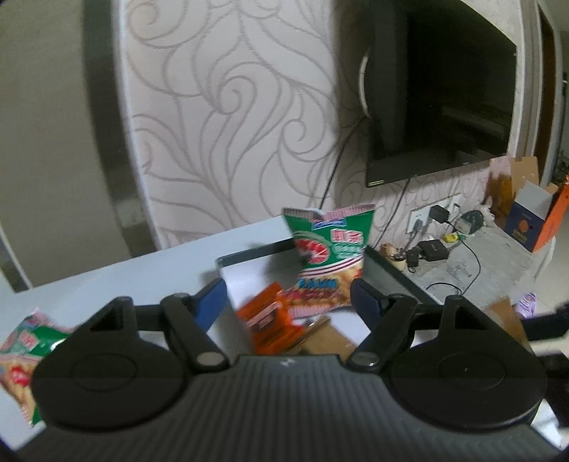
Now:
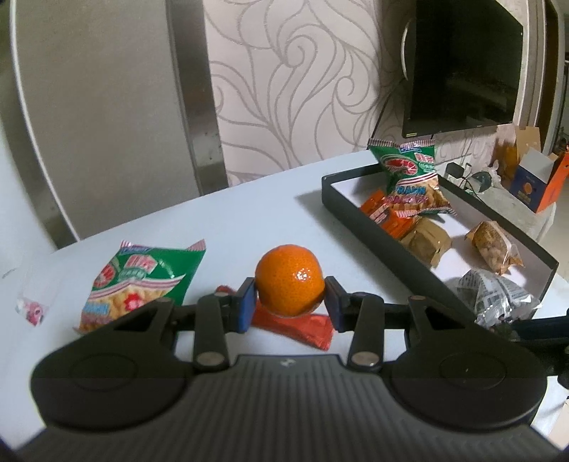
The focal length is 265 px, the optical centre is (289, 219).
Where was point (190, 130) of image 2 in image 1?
[110, 191]
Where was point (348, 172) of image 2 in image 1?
[254, 250]
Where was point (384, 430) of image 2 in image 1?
on the gripper
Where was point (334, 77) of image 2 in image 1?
[279, 121]
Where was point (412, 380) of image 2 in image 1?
on the gripper
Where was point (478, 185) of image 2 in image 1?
[468, 227]
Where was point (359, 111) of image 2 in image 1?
[313, 158]
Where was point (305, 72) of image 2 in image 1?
[242, 118]
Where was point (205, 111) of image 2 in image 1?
[123, 173]
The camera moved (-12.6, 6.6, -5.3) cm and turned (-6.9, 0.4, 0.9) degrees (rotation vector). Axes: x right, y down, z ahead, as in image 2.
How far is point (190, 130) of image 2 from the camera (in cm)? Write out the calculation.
In image 1: (110, 191)
Lens distortion: too large to triangulate
Estimated depth ≈ 39.8 cm
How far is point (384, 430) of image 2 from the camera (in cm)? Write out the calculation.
In image 1: it moves with the camera, so can't triangulate
Estimated depth ≈ 3.6 cm
